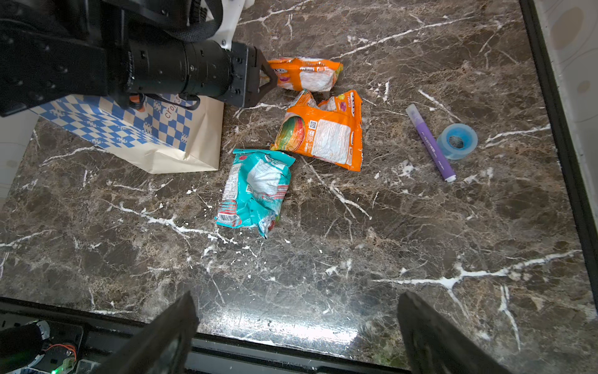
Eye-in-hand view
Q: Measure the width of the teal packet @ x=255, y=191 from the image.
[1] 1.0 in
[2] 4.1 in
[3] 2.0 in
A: [2] 4.1 in
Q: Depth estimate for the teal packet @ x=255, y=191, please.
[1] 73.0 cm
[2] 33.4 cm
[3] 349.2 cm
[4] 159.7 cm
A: [2] 33.4 cm
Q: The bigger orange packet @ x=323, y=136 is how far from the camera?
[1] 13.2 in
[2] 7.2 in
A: [1] 13.2 in
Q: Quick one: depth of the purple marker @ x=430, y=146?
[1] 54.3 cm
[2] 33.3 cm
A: [2] 33.3 cm
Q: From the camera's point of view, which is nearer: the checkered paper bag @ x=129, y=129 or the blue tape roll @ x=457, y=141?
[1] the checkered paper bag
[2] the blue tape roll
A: [1] the checkered paper bag
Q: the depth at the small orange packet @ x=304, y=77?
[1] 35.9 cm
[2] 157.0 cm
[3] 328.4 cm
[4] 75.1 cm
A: [1] 35.9 cm
